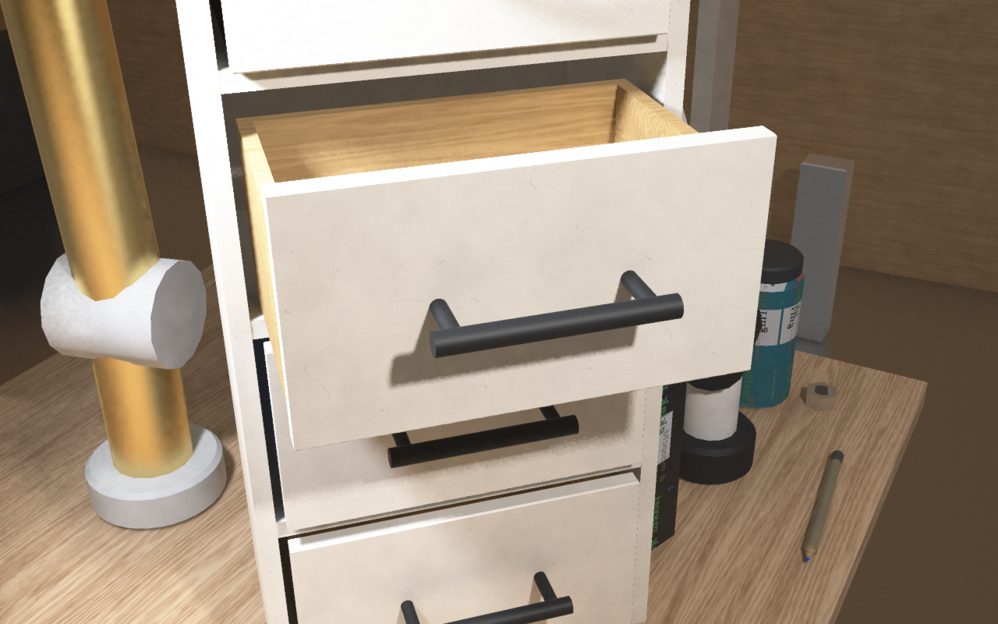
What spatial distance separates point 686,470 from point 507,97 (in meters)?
0.420

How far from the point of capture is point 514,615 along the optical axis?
2.260 feet

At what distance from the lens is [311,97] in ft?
2.317

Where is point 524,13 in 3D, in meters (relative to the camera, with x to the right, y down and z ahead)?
(0.012, -0.144, 0.552)

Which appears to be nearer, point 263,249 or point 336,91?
point 263,249

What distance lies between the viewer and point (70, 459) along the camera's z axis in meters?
0.965

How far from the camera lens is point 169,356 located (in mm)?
828

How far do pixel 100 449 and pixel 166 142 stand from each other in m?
3.551

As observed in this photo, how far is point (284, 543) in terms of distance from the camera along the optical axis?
75.7 centimetres

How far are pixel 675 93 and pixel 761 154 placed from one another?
12.8 cm

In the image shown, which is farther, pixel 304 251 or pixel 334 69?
pixel 334 69

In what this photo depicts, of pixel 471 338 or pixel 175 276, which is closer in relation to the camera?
pixel 471 338

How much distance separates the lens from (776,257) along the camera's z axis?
3.189ft

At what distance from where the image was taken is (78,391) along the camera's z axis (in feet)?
3.471

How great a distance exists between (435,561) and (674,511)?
0.777 feet

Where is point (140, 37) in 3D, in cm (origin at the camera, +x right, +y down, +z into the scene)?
(-128.6, -98.7, 409.2)

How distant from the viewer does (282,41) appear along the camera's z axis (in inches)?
20.63
